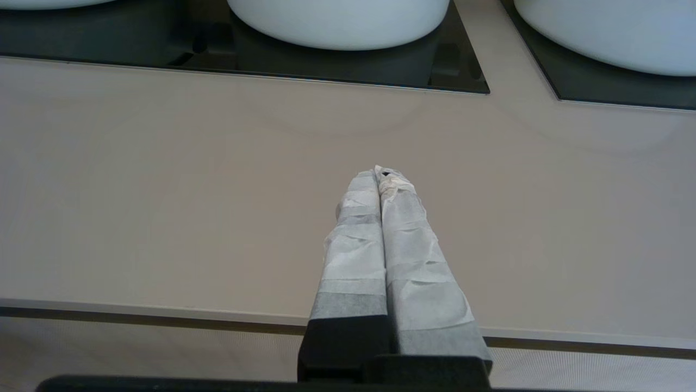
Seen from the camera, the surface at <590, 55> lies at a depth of 16.4 in.
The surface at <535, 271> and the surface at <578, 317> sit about 1.5 in from each other.
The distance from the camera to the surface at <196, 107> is 13.3 in.
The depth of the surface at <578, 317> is 9.0 in.
